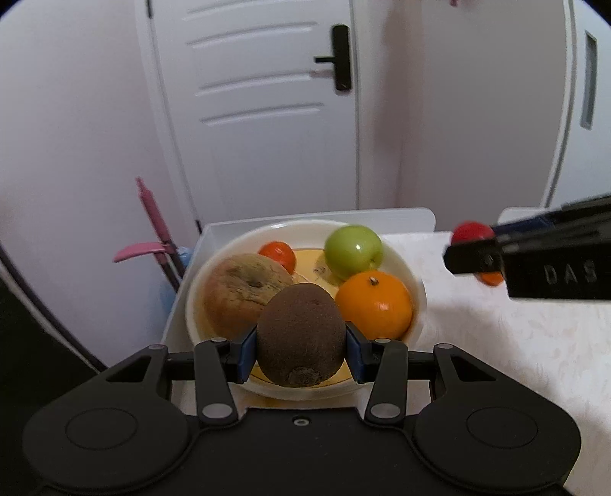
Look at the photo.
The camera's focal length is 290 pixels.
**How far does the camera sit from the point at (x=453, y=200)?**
743 mm

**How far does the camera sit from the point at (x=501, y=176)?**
498 mm

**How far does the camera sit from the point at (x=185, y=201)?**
1215 mm

